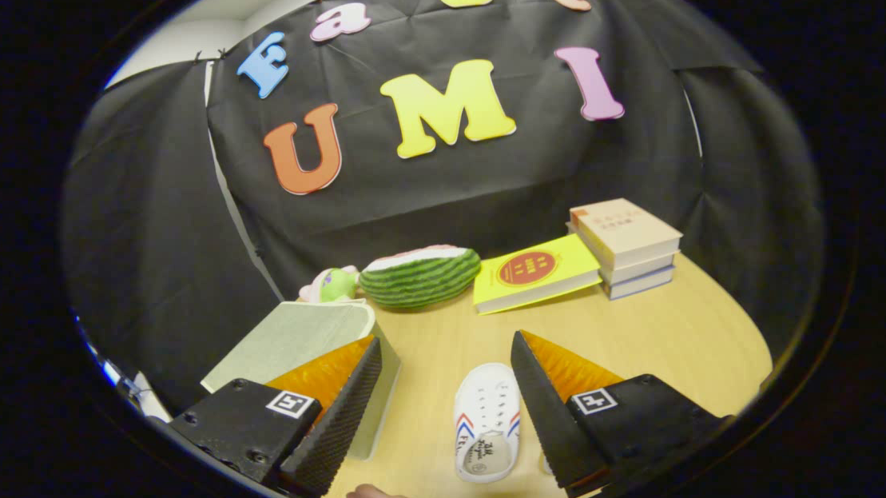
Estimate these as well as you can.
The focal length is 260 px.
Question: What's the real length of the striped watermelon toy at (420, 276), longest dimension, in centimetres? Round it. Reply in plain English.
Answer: The object referred to as the striped watermelon toy at (420, 276) is roughly 30 centimetres long.

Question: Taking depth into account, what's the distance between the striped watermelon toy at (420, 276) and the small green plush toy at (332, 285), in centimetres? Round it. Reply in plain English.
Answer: A straight line from the striped watermelon toy at (420, 276) to the small green plush toy at (332, 285) would be 26 centimetres long.

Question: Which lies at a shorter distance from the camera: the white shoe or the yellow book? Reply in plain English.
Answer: Of the two, the white shoe and the yellow book, the one nearest the camera is the white shoe.

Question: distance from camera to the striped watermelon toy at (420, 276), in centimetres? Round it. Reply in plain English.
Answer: The striped watermelon toy at (420, 276) appears at a camera distance of 57 centimetres.

